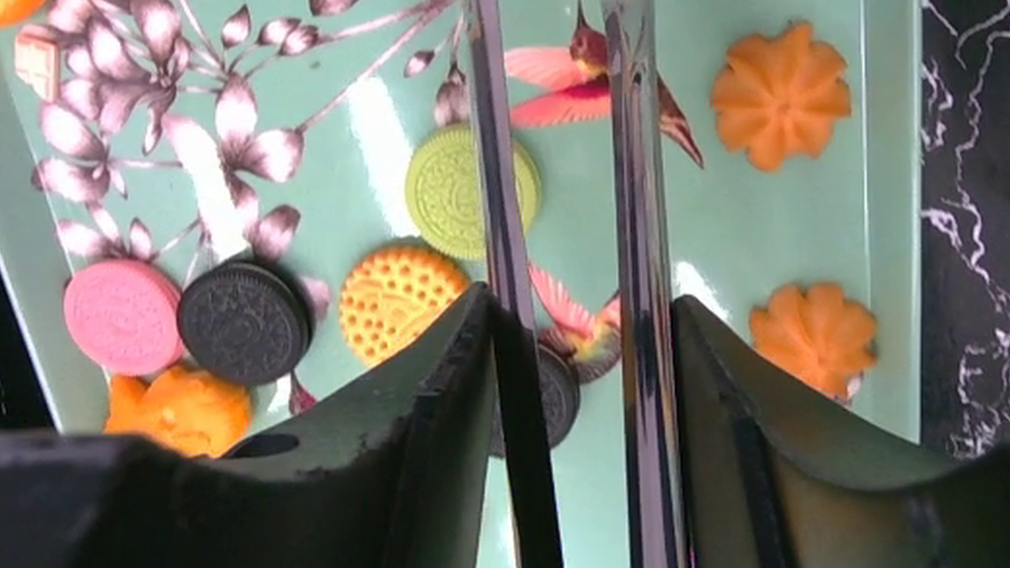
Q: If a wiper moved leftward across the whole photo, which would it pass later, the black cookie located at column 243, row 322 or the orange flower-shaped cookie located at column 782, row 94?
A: the black cookie
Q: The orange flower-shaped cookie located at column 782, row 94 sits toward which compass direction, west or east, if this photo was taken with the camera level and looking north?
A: east
